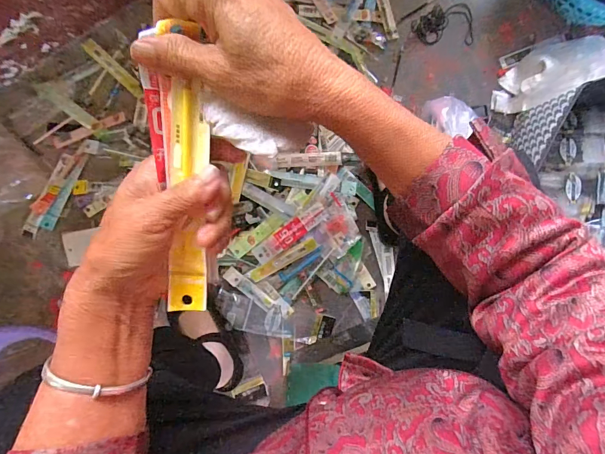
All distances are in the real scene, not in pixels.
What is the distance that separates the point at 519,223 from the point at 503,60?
72.1 centimetres

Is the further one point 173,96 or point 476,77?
point 476,77

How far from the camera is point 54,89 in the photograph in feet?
2.447

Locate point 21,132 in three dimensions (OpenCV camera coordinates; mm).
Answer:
(-574, -194, 787)

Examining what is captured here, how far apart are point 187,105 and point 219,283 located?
0.507 m

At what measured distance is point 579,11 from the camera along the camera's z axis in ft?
2.265

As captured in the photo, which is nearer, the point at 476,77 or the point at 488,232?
the point at 488,232

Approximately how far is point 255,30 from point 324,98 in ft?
0.158

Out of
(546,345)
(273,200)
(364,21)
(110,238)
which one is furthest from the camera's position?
(364,21)

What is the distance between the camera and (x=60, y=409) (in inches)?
9.02

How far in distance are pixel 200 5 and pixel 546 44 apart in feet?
2.786

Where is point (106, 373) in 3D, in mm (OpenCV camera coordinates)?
(-124, 94, 237)

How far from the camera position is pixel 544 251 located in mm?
201

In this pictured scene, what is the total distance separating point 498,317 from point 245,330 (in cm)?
55.0

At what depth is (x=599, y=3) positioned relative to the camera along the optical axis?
659mm

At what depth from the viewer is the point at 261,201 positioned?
0.678 m

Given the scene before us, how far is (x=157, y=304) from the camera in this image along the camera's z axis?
70.9cm

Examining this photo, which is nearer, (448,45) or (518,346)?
(518,346)

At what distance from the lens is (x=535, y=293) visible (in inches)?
7.64

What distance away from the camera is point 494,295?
0.227 m

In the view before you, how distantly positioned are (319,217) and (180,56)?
1.615ft

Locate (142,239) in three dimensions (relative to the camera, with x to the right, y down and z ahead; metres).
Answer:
(-0.094, 0.007, 0.220)

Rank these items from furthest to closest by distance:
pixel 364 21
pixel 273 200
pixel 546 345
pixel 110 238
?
pixel 364 21 → pixel 273 200 → pixel 110 238 → pixel 546 345
